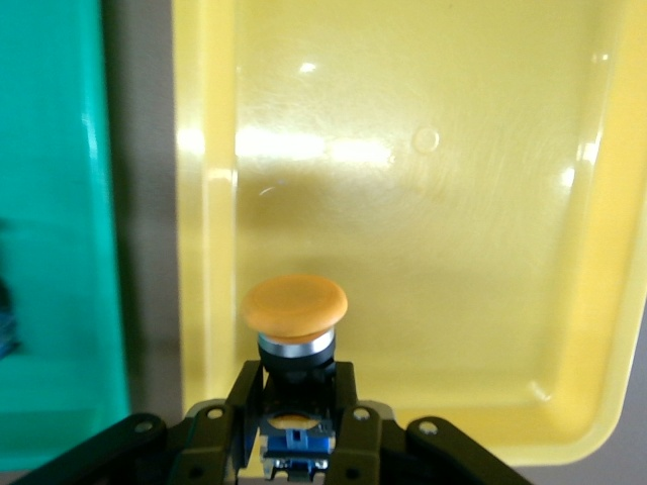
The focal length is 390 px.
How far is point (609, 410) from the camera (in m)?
0.243
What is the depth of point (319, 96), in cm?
21.4
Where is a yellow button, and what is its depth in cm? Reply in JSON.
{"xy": [293, 308], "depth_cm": 14.4}
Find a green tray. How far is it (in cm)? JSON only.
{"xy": [64, 393], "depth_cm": 23.1}
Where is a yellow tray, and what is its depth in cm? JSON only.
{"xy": [439, 157], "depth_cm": 22.7}
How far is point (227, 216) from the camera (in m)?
0.218
